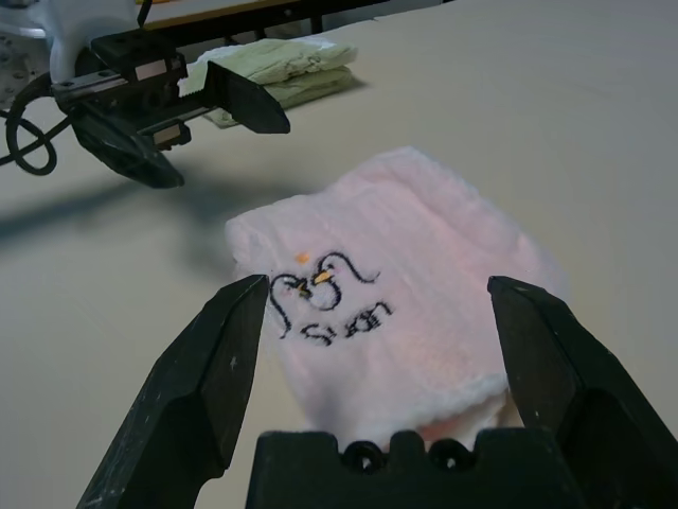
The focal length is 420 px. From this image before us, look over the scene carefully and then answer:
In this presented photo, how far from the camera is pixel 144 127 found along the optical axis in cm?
25.1

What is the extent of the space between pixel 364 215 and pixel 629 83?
39.3cm

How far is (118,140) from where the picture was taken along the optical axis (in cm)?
21.7

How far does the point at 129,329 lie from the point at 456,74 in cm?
45.6

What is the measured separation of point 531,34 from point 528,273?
560 mm

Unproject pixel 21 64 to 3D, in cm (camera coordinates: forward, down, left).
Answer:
(26.1, -12.3, 20.0)

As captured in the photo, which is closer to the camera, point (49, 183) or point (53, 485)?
point (53, 485)

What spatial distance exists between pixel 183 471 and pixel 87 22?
26.9cm

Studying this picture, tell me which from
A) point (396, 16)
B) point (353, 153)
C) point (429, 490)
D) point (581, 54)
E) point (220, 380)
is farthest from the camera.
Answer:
point (396, 16)

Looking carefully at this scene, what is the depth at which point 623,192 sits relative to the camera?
0.293 metres

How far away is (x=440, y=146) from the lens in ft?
1.186

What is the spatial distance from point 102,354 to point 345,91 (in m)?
0.385

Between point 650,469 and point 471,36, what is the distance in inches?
27.09

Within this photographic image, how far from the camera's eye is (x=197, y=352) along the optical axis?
86 mm

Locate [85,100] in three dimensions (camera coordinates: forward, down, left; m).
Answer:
(0.224, -0.085, 0.136)

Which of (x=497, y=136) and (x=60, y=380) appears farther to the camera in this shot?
(x=497, y=136)

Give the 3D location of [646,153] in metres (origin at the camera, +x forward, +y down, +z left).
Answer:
(0.331, -0.083, -0.251)

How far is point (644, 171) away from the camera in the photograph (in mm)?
311

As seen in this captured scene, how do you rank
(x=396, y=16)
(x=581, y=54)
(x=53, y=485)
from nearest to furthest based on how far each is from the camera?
(x=53, y=485) → (x=581, y=54) → (x=396, y=16)

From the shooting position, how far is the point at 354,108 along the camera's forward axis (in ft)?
1.446

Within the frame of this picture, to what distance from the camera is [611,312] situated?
21.3 centimetres

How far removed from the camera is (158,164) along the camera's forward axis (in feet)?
0.695

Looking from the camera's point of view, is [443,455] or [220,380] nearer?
[443,455]
